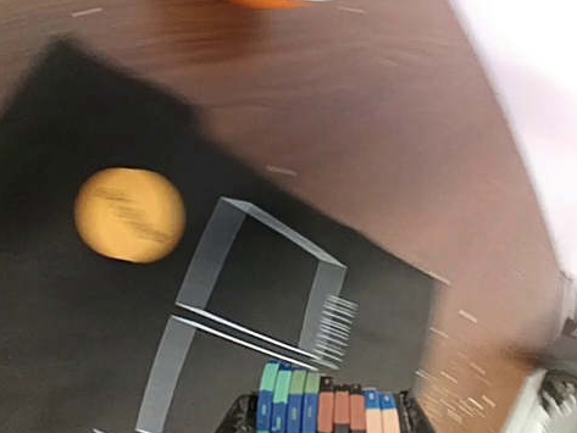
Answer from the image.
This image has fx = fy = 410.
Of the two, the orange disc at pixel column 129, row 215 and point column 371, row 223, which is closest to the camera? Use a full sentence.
Looking at the orange disc at pixel column 129, row 215 and point column 371, row 223, what sits nearer the lens is the orange disc at pixel column 129, row 215.
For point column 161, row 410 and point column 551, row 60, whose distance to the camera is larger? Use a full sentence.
Looking at point column 161, row 410 and point column 551, row 60, the one further back is point column 551, row 60.
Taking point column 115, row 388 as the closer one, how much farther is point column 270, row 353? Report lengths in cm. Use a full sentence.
Point column 270, row 353 is more remote from the camera than point column 115, row 388 by 6.1 cm.
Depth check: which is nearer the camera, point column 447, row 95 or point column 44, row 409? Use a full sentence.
Measured from the camera, the closer of point column 447, row 95 and point column 44, row 409 is point column 44, row 409.
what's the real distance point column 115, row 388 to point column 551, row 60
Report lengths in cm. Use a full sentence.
In the real scene, point column 115, row 388 and point column 551, row 60 are separated by 74.8 cm, point to point.
